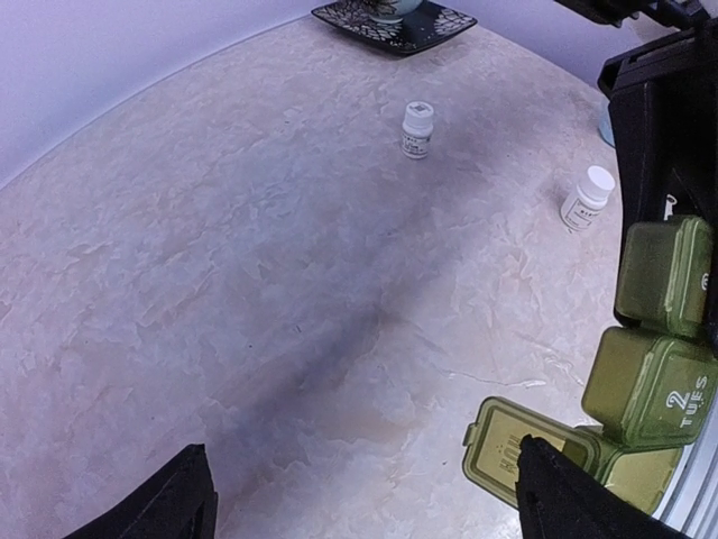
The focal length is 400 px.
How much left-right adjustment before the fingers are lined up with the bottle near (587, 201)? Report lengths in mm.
With respect to the gripper tips, the lateral displacement of the bottle near (587, 201) is 200 millimetres right.
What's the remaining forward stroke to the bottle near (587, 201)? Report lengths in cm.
Looking down the gripper's axis, the fingertips are behind the bottle near (587, 201) by 23.9 centimetres.
